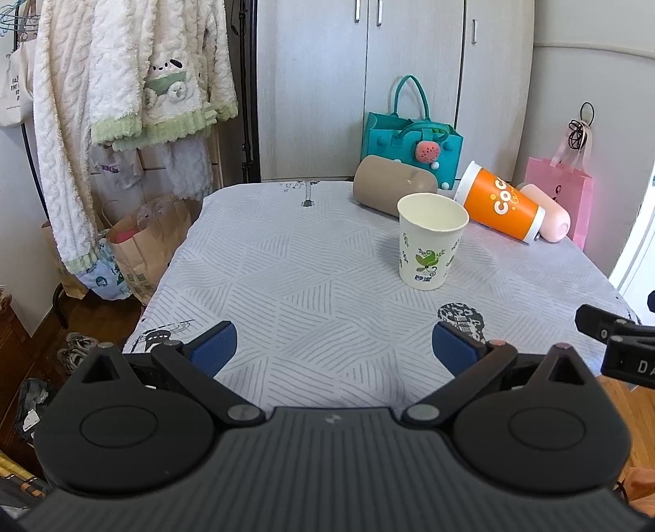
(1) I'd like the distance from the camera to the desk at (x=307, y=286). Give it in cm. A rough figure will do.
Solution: about 30 cm
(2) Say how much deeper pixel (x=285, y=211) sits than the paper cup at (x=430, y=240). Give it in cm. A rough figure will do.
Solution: about 17 cm
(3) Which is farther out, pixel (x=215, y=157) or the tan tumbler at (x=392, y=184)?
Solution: pixel (x=215, y=157)
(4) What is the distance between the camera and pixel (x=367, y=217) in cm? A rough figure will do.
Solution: about 42 cm
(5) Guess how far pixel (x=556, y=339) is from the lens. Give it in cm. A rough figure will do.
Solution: about 24 cm
